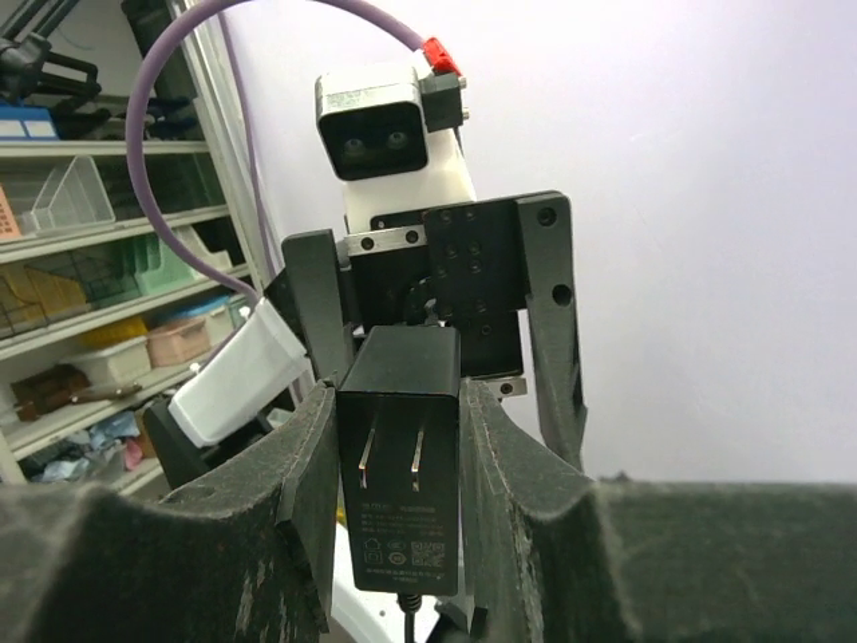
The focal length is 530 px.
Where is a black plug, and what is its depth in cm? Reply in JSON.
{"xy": [397, 398], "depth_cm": 13.1}
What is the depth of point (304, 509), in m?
0.077
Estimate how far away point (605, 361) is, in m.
0.614
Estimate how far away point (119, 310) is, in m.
2.061
